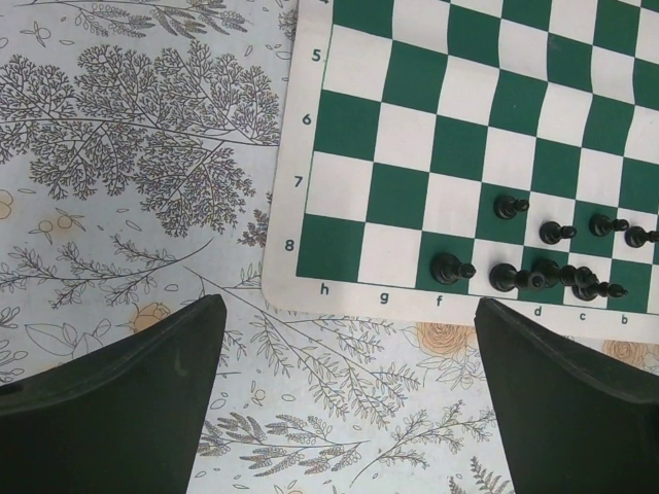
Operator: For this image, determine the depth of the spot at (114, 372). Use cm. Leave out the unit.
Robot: 8.7
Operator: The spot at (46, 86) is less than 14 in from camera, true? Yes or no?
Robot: yes
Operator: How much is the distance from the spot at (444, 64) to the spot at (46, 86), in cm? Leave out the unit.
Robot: 22.4
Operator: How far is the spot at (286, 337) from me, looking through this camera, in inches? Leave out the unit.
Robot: 10.3
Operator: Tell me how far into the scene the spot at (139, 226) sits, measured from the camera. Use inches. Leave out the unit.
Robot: 9.7
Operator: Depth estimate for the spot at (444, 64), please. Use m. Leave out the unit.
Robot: 0.276
